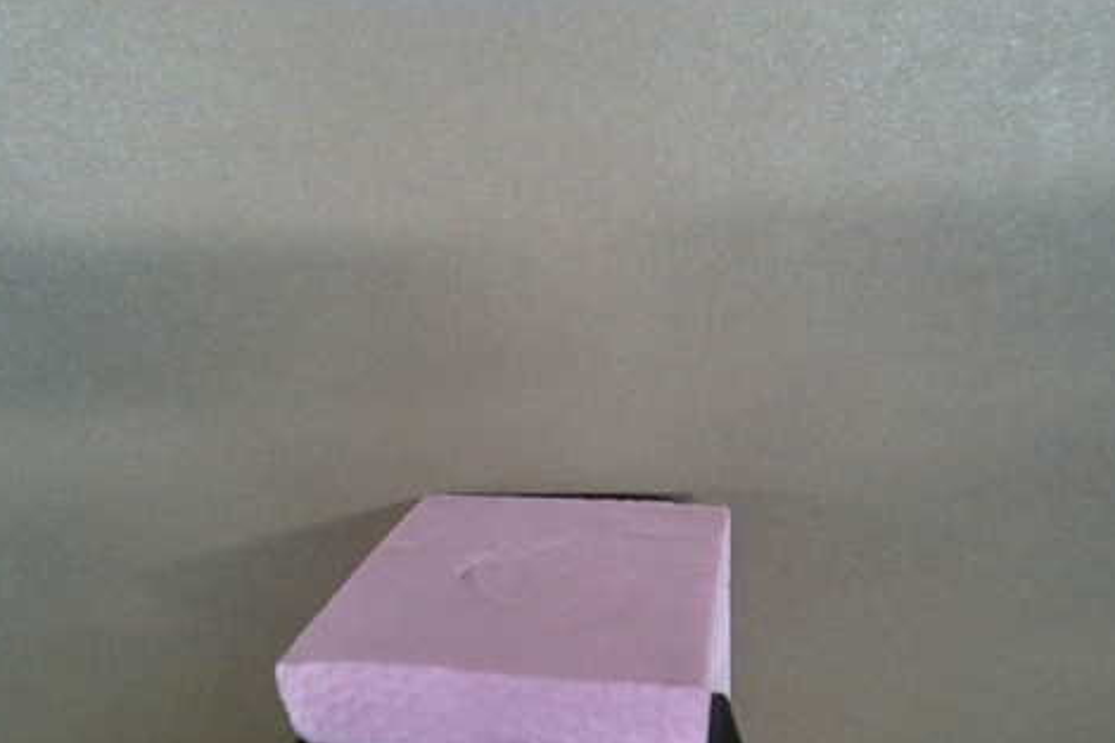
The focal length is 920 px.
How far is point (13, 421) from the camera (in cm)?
17.5
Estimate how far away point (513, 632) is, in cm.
13.0
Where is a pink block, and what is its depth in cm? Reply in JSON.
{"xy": [508, 680], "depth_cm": 11.9}
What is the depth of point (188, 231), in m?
0.17
